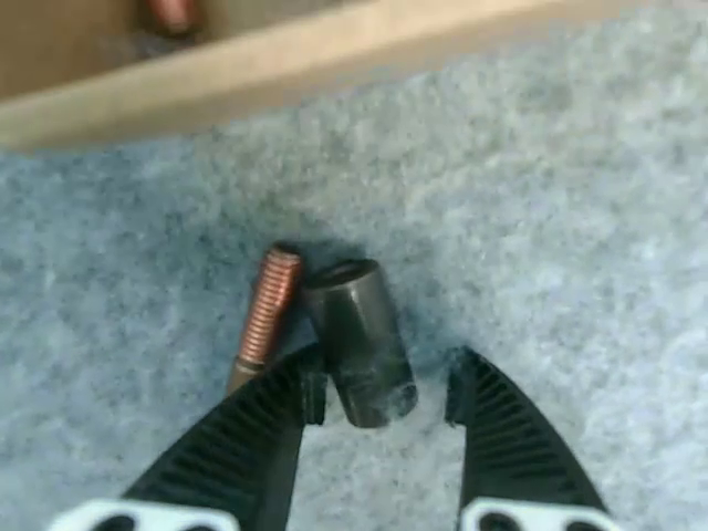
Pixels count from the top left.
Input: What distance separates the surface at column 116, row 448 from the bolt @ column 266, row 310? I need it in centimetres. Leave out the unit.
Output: 5.7
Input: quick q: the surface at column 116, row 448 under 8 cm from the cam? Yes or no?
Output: No.
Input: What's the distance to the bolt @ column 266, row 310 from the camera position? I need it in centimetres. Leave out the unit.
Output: 11.6
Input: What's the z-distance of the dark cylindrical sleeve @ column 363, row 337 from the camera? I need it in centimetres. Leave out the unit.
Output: 11.0
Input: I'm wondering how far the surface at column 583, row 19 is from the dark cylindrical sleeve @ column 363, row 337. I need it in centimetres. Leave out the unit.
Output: 7.6
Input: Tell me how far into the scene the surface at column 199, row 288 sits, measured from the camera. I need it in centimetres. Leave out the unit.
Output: 11.4
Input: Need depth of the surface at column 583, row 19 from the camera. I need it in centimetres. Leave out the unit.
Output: 9.2
